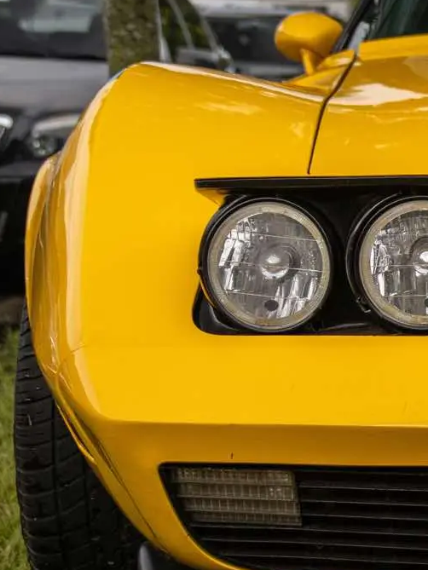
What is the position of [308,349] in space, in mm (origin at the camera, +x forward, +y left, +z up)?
(2046, -124, -85)

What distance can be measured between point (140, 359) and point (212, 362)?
0.34ft

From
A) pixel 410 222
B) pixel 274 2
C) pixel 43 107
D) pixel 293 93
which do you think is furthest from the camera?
pixel 274 2

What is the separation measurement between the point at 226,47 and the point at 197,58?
6005mm

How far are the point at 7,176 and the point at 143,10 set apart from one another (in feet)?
4.82

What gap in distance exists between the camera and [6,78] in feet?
24.6

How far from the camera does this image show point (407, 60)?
2960mm

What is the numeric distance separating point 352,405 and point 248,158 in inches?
17.7

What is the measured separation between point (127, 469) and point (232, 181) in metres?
0.42

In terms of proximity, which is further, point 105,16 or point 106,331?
point 105,16

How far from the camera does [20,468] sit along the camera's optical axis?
2.51 metres

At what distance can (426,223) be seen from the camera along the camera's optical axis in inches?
81.9

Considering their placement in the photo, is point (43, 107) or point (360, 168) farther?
point (43, 107)

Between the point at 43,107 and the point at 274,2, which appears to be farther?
the point at 274,2

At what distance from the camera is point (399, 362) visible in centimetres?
201

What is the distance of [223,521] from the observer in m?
2.13

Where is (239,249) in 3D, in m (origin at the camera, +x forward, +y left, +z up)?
(2.13, -0.03, 0.05)

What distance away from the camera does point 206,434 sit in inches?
79.9

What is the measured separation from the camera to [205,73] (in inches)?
106

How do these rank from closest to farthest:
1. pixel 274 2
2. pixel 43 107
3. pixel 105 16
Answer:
pixel 105 16 → pixel 43 107 → pixel 274 2

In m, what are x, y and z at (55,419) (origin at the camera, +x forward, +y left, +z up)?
(2.49, 0.25, -0.22)

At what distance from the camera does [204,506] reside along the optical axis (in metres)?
2.13

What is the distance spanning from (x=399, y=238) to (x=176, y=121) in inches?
19.4
